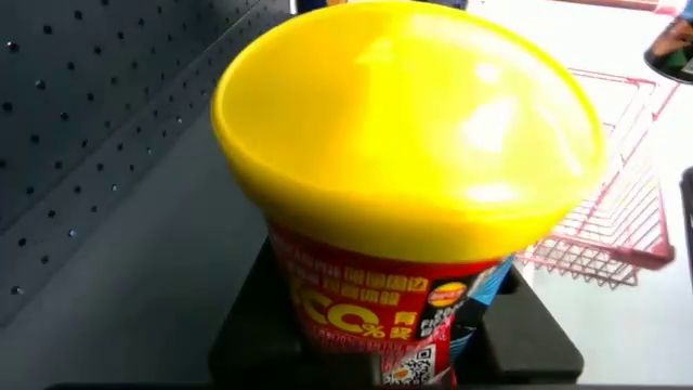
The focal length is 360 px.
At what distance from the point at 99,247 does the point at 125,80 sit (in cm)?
14.1

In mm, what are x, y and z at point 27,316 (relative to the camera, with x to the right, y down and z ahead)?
(-219, 78, 245)

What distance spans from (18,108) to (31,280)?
0.388ft

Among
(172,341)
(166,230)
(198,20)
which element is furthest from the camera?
(198,20)

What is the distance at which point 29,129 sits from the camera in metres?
0.24

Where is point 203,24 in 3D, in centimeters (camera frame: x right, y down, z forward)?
(-15.3, -19.6, 38.1)

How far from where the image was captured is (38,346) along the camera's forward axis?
233 mm

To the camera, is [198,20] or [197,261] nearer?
[197,261]

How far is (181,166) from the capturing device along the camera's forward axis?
13.71 inches

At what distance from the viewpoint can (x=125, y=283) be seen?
261 mm

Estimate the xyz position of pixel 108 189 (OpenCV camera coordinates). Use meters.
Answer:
(-0.200, -0.013, 0.300)

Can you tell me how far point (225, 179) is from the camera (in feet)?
1.09

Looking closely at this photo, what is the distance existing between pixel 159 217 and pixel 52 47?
141 mm

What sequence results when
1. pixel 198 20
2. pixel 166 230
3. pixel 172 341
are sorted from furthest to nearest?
pixel 198 20
pixel 166 230
pixel 172 341

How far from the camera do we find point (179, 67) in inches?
14.08

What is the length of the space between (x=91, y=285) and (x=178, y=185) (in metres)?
0.11

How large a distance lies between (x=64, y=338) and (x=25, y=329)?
30mm

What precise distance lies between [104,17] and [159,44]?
0.06 meters

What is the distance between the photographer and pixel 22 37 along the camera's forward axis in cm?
22.3

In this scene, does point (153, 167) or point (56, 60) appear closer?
point (56, 60)

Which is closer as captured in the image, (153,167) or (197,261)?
(197,261)

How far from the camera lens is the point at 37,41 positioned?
231mm

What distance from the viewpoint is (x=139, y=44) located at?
306mm
